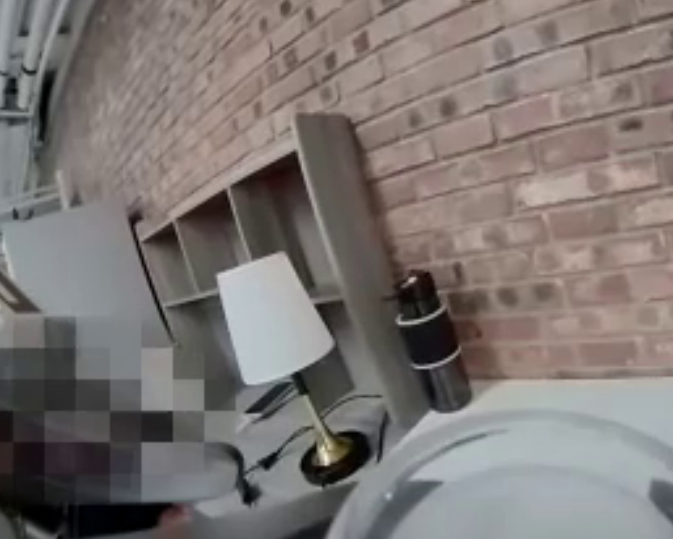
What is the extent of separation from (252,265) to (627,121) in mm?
590

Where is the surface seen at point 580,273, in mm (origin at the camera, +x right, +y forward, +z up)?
(372, 540, -4)

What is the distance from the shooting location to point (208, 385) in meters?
1.40

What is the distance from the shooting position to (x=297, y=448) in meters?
0.83

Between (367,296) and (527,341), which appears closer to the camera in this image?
(527,341)

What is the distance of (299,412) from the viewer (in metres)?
1.02

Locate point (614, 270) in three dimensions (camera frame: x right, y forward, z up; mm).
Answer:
(409, 496, 2)

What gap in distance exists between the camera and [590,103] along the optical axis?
46.1cm

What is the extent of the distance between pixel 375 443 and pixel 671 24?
84.5 centimetres

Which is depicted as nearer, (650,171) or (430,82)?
(650,171)

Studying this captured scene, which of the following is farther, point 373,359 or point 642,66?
point 373,359

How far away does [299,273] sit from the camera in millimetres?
1005

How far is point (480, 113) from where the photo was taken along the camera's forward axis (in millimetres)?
599

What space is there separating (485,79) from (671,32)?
29.4 centimetres

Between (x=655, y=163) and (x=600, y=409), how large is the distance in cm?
39.1

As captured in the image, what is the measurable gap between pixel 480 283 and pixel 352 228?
10.36 inches

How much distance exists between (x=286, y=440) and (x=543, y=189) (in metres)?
0.72

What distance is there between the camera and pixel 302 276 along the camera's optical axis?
1.01 metres

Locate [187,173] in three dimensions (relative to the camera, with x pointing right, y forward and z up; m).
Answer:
(-0.498, 1.399, 0.304)

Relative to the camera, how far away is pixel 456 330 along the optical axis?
0.76 m

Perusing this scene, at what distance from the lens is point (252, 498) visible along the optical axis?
0.71 m

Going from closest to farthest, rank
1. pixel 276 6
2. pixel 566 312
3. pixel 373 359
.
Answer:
pixel 566 312 → pixel 373 359 → pixel 276 6

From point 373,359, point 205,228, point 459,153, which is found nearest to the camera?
point 459,153
